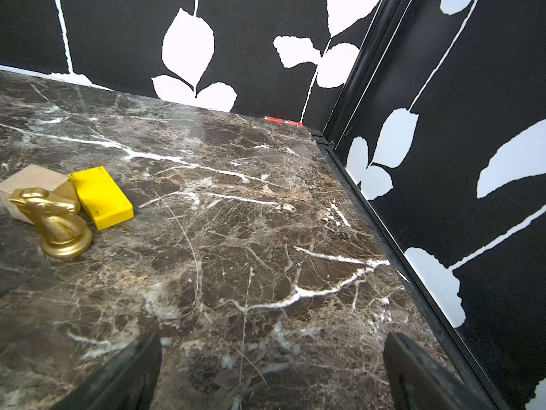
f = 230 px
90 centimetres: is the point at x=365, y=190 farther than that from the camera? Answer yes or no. no
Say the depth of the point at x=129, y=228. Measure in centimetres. Maybe 19.8 centimetres.
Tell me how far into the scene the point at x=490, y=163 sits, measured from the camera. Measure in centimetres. The depth is 26.0 centimetres.
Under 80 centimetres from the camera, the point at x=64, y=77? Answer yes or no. yes
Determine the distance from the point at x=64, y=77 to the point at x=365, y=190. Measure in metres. That's roughly 0.514 metres.
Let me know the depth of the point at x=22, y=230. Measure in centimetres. I'd say 17.0 centimetres.
